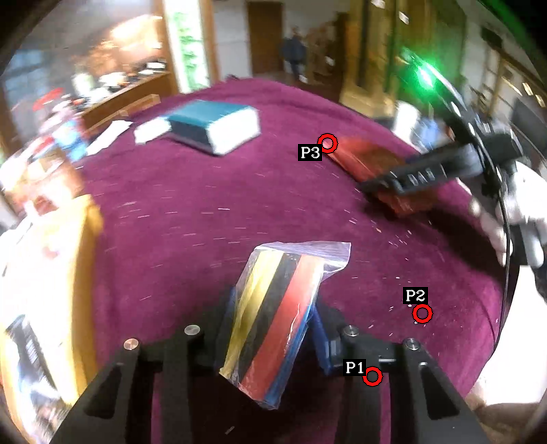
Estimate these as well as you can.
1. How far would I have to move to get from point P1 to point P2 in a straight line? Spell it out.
thirteen centimetres
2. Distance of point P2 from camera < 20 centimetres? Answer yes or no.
yes
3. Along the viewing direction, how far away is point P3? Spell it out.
twenty-seven centimetres
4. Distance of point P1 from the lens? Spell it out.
five centimetres
